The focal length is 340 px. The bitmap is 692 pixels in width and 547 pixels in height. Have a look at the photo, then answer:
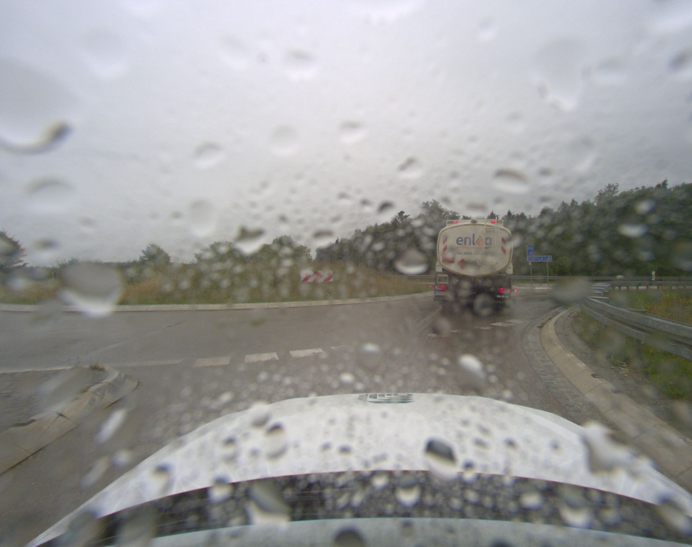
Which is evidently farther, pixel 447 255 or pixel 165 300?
pixel 165 300

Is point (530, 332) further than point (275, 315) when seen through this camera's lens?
No

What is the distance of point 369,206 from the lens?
15.6 meters

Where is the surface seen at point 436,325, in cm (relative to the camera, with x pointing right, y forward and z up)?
(296, 1073, -166)

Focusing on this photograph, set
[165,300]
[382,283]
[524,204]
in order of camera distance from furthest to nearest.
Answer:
[382,283] > [165,300] > [524,204]

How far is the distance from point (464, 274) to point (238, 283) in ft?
34.3

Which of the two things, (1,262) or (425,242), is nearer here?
(425,242)

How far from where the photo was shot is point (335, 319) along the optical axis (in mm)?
15728

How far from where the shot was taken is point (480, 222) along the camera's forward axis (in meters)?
10.3

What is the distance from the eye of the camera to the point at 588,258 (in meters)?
39.0

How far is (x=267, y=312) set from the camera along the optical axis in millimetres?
15336

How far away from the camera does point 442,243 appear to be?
1087 cm

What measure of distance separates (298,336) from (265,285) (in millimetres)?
2670

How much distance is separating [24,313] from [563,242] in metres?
47.7

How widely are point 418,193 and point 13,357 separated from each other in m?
9.96

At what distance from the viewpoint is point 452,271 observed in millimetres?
10702

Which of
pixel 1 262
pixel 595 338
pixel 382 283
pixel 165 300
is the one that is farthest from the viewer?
pixel 1 262

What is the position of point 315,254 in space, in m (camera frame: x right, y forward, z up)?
(-1.38, 15.97, 0.88)

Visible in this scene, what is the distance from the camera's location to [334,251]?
15838mm

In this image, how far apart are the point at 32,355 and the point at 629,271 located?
49.8 meters

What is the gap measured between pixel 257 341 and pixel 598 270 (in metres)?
41.9

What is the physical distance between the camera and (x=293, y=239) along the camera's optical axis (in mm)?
15547

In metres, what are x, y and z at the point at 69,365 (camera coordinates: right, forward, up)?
(-3.71, 5.02, -1.23)
